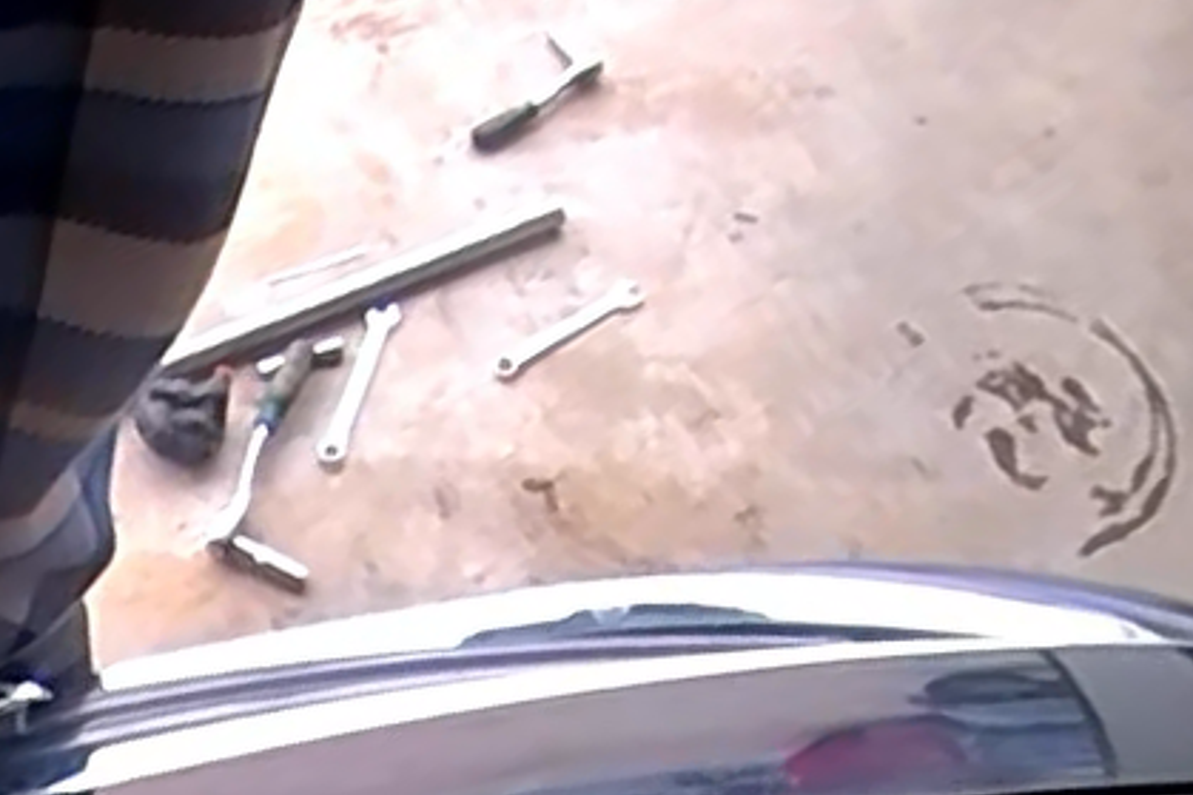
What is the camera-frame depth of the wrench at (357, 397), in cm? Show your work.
Opposite edges: (390, 303), (324, 470)
Physical size across the view ≈ 15.5 cm
Size in pixels = √((390 - 324)² + (470 - 303)²) = 180 px
Focal length ≈ 1710 px
Depth = focal length × physical size / size in pixels = 1710 × 15.5 / 180 = 147.2 cm
